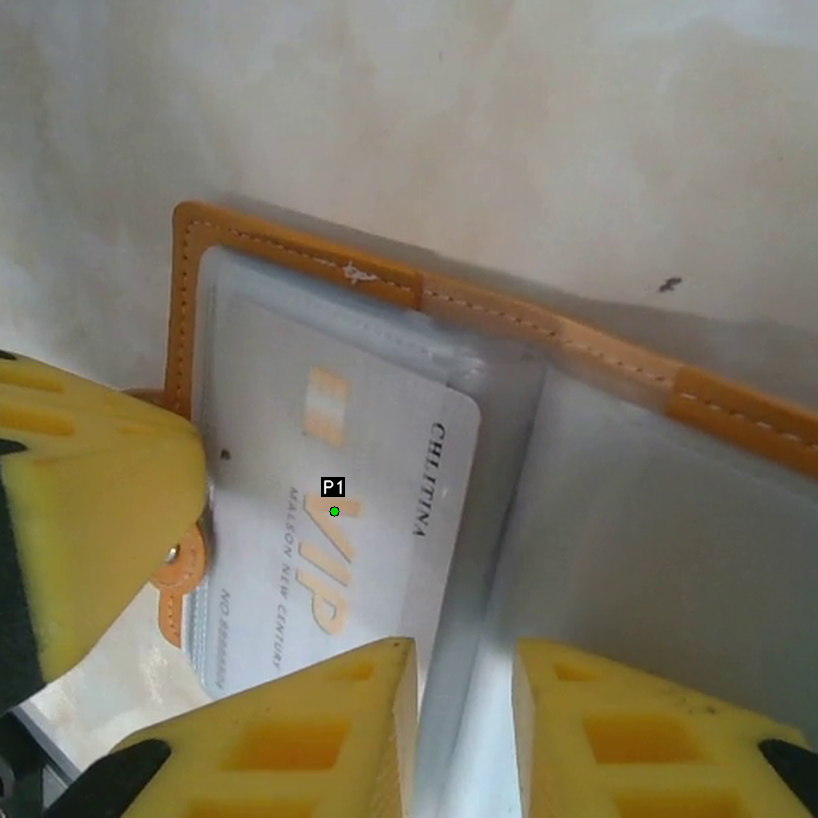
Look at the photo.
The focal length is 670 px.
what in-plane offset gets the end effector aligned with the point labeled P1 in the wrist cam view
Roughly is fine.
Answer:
2 cm to the left and 1 cm up should do it.
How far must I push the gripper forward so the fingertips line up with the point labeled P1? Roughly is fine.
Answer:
2 cm.
